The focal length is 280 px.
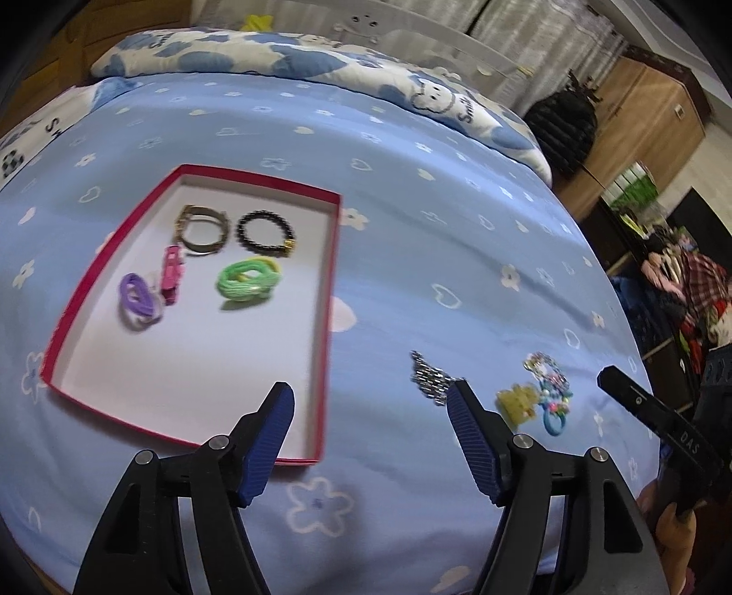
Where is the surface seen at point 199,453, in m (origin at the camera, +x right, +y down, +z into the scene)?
(-0.050, 0.041, 0.064)

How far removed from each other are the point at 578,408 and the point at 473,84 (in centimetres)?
167.8

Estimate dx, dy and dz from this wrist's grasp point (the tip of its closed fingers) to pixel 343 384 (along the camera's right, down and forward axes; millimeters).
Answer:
(-20, 20, 83)

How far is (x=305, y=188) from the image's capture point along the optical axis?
12.16 inches

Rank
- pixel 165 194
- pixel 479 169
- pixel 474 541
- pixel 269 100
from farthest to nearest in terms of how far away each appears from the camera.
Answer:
pixel 479 169
pixel 269 100
pixel 165 194
pixel 474 541

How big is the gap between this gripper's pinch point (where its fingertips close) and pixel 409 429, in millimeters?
101

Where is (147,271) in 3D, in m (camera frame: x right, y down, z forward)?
(-0.202, -0.038, 0.197)

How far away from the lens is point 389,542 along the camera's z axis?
0.15 m

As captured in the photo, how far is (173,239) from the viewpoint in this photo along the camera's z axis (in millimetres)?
227

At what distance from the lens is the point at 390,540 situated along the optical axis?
0.15 metres

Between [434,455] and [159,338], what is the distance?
234 mm

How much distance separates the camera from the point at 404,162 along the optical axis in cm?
49.4

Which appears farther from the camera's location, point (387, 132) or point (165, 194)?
point (387, 132)

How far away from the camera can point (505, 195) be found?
24.41 inches

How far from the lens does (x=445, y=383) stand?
24.6 centimetres

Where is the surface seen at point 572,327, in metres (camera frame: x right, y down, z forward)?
(0.339, 0.025, 0.389)

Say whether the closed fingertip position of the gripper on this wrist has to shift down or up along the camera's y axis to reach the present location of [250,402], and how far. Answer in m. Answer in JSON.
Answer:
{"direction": "down", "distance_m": 0.027}

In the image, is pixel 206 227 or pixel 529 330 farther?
pixel 529 330

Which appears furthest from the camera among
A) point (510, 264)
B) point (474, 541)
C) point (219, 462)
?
point (510, 264)

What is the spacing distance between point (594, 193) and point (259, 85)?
2.15 metres

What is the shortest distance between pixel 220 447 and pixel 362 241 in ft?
0.93

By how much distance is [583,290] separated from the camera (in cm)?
49.2

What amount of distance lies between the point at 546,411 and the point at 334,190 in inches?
15.25

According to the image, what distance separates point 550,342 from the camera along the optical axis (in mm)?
341

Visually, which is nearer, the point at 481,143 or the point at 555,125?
the point at 481,143

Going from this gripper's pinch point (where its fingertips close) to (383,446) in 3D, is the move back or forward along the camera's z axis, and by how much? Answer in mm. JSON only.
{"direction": "forward", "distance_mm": 64}

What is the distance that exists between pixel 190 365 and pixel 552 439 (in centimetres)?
35.4
